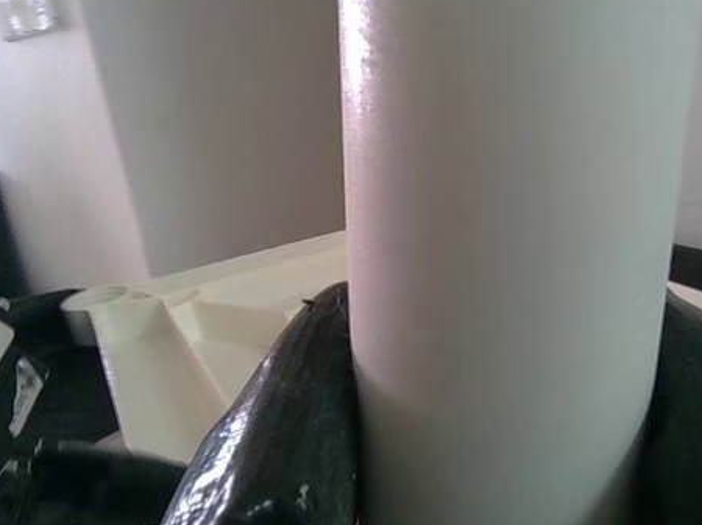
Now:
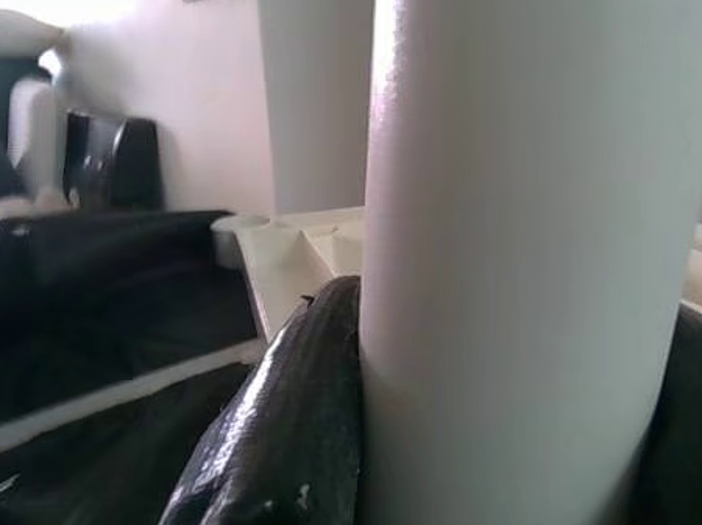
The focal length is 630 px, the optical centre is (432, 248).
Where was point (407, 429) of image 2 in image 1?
on the gripper
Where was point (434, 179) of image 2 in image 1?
moved
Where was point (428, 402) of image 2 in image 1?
moved
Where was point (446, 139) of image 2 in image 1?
moved
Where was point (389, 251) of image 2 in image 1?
moved
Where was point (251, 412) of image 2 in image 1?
on the gripper
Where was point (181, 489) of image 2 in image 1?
on the gripper
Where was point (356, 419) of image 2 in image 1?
on the gripper
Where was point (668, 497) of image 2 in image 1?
on the gripper
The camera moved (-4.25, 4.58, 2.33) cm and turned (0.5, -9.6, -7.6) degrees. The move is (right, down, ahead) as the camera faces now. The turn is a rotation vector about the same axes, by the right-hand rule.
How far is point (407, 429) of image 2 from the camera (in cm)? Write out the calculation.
In image 1: it moves with the camera, so can't triangulate
Estimated depth ≈ 6.7 cm
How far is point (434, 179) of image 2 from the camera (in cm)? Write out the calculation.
In image 1: it moved, so can't triangulate
Estimated depth ≈ 6.1 cm
